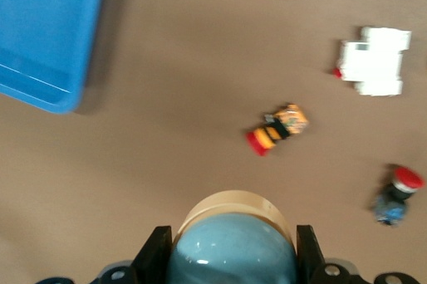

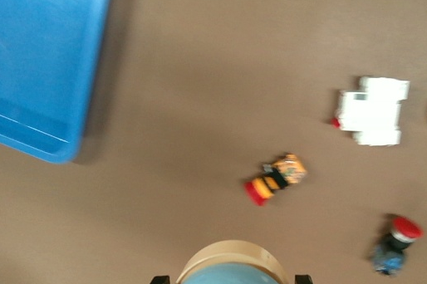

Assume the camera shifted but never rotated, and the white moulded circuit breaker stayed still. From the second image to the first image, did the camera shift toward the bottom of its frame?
Yes
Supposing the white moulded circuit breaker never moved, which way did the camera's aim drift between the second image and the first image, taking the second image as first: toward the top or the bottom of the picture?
The bottom
